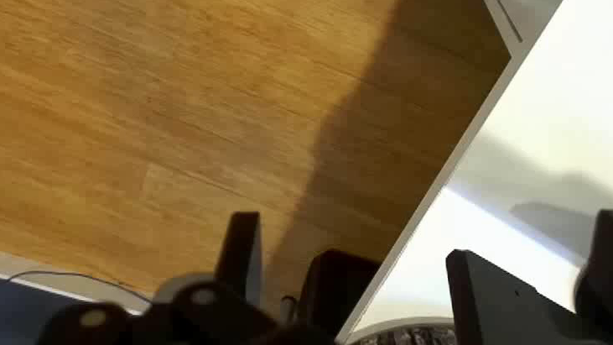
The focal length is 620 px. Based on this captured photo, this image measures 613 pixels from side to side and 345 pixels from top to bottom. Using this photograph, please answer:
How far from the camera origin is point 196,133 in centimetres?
152.5

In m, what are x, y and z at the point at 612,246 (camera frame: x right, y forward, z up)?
(0.074, 0.149, -0.018)

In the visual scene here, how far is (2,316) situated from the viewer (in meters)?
1.645

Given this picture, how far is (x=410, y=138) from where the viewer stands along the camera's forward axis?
1.474 meters

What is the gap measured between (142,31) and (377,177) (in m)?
0.662

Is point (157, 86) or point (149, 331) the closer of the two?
point (149, 331)

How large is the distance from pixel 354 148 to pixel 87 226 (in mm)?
788

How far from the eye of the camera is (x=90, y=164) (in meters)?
1.613

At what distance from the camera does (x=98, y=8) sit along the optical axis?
1.382 meters

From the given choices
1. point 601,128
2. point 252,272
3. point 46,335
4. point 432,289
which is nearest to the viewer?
point 46,335

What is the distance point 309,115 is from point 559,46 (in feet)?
3.132

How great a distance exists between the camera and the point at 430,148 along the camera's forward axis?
148.3 centimetres

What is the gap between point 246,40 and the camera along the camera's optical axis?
1382 millimetres

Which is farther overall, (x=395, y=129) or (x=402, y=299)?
(x=395, y=129)

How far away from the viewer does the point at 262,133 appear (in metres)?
1.506

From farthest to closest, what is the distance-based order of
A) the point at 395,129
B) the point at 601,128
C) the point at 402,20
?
the point at 395,129 → the point at 402,20 → the point at 601,128

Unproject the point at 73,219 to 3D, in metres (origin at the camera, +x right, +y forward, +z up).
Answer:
(-0.648, 1.716, -0.130)

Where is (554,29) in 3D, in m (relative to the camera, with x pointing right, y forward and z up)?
(0.216, 0.532, 0.124)

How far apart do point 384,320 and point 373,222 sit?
0.882 meters

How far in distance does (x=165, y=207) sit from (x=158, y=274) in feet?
0.799

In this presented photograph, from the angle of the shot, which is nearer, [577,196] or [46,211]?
[577,196]

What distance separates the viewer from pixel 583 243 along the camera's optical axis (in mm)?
641

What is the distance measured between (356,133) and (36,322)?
0.999m
